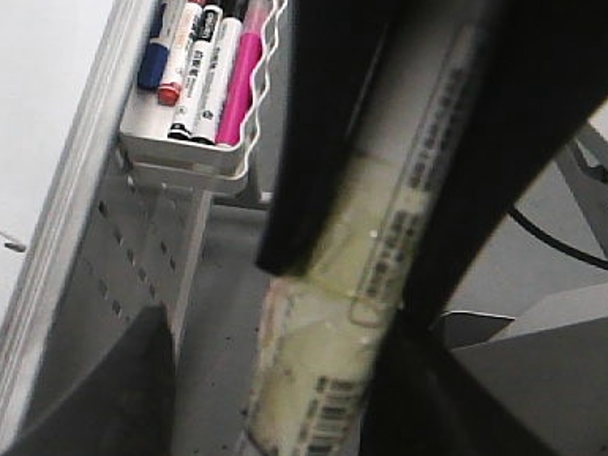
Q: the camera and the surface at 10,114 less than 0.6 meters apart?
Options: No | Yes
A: Yes
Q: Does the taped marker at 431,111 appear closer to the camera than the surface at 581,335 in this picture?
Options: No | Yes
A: Yes
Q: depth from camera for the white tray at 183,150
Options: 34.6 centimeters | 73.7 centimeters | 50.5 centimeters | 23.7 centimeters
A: 50.5 centimeters
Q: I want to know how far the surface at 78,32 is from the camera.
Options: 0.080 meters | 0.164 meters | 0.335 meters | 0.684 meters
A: 0.335 meters
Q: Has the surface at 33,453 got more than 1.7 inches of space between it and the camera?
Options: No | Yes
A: Yes
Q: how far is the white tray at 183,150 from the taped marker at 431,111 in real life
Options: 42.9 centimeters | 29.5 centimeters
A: 42.9 centimeters
